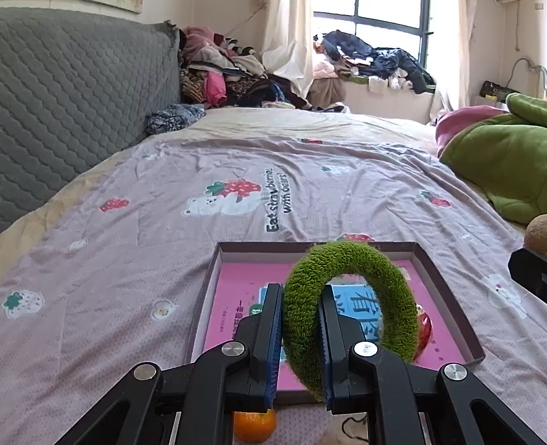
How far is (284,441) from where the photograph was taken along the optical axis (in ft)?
0.633

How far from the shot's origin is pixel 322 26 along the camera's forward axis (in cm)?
271.0

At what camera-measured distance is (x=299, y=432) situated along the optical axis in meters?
0.199

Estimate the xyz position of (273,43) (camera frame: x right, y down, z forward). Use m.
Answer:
(-0.029, -1.504, 2.118)

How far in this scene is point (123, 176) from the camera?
658mm

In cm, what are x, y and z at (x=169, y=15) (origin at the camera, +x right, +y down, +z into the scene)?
(-82.3, -152.0, 165.5)

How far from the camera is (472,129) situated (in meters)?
0.654

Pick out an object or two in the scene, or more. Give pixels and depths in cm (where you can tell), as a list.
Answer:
- bedsheet [118,272]: 37.3 cm
- tray [453,305]: 28.9 cm
- green fuzzy ring [348,314]

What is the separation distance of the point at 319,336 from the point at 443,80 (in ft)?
10.506

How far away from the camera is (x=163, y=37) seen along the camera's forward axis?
1335mm

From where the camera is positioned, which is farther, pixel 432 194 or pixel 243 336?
pixel 432 194

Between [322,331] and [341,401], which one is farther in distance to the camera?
[322,331]

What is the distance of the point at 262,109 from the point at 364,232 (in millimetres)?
1309

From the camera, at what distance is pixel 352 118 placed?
55.39 inches

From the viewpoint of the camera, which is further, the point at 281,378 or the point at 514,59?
the point at 514,59

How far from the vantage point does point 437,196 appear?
588 millimetres

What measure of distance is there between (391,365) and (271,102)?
1.947m

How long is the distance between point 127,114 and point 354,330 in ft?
4.012
